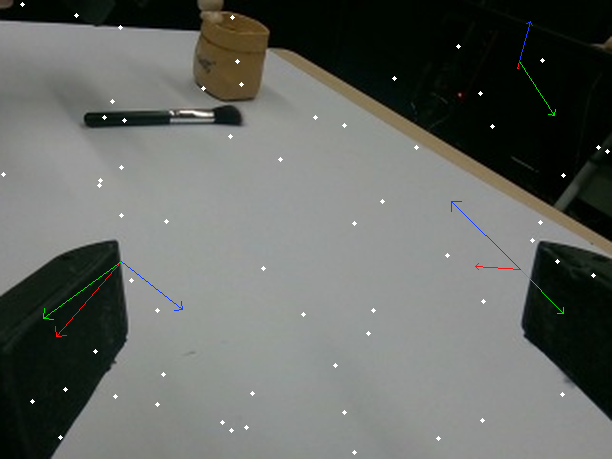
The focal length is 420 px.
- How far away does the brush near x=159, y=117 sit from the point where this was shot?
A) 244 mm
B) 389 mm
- B
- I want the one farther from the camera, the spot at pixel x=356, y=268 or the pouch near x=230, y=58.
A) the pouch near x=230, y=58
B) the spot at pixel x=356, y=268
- A
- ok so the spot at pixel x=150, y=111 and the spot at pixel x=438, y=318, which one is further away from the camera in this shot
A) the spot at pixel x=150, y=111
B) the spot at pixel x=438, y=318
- A
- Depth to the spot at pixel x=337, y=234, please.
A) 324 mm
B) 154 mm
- A
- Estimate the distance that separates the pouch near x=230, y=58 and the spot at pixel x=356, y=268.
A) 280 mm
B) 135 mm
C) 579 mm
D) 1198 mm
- A
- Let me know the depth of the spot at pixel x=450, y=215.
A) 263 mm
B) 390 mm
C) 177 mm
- B
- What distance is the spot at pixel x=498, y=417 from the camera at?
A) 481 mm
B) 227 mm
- B
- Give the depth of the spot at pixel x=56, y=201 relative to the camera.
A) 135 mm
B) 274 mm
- B
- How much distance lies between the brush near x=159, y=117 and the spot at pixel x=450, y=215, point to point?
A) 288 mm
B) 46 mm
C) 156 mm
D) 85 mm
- A
